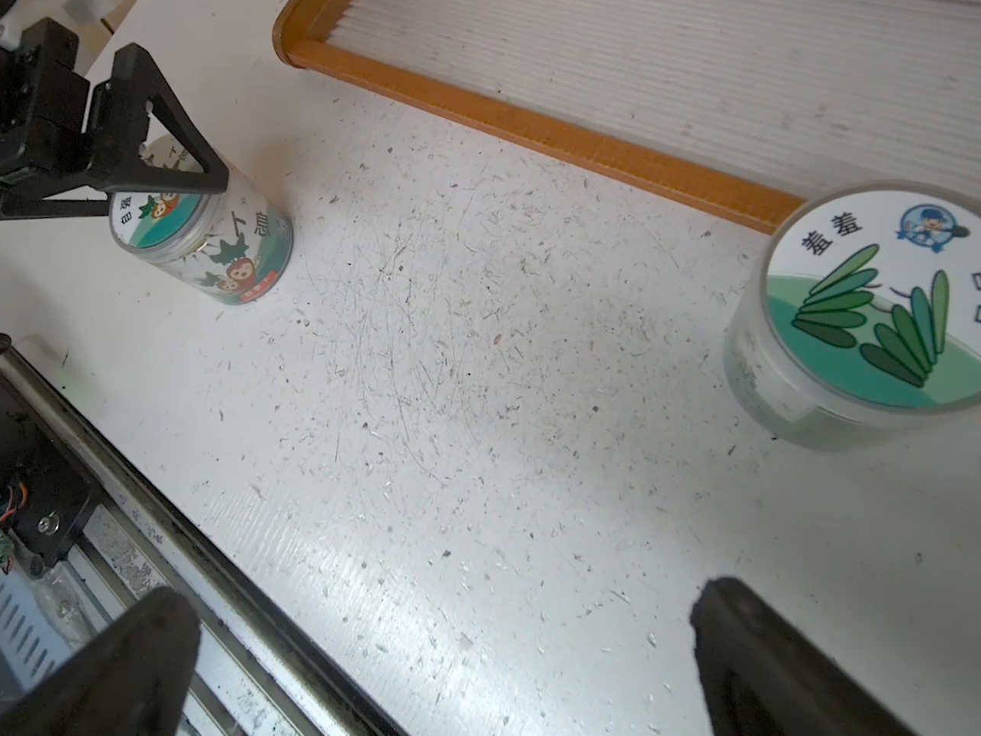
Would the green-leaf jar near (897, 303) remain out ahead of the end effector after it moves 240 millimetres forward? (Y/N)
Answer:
N.
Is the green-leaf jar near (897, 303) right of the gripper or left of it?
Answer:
Right.
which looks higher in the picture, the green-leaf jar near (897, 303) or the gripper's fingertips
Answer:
The green-leaf jar near (897, 303).
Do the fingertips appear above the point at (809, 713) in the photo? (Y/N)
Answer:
Y.
